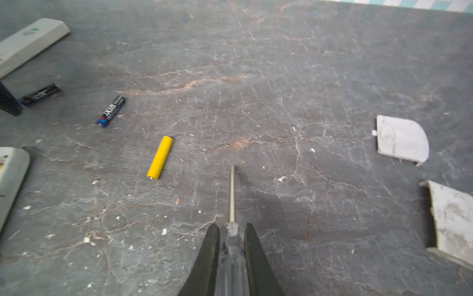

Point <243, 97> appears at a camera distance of 21.8 centimetres.
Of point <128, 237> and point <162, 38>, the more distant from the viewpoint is point <162, 38>.
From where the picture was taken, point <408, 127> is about 18.0 centimetres away.
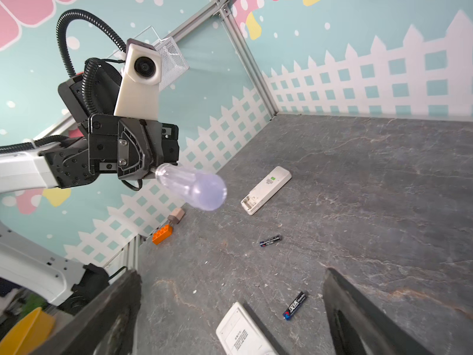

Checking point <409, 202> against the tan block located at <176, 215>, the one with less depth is point <409, 202>.
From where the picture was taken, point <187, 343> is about 35.9 centimetres away.
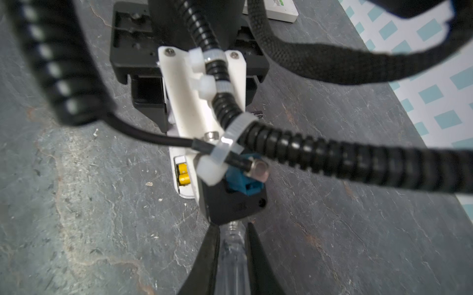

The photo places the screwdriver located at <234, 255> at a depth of 7.0 centimetres.
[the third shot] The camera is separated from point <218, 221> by 7.3 centimetres.
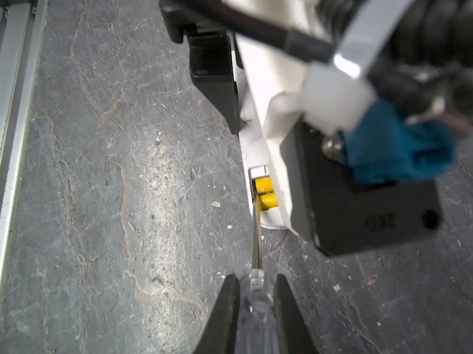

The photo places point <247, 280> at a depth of 8.9 centimetres.
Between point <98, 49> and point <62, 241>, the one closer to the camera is point <62, 241>.
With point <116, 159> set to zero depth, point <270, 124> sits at -13.2 centimetres.
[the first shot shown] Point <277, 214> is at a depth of 14.6 centimetres.
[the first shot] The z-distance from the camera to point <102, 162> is 17.5 centimetres.
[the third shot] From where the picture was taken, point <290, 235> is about 20.1 centimetres away.
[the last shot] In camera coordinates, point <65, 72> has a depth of 22.8 centimetres.
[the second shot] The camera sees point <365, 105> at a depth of 52.0 centimetres.
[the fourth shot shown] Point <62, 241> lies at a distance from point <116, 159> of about 6.8 centimetres.
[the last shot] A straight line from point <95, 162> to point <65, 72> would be 9.9 centimetres long.
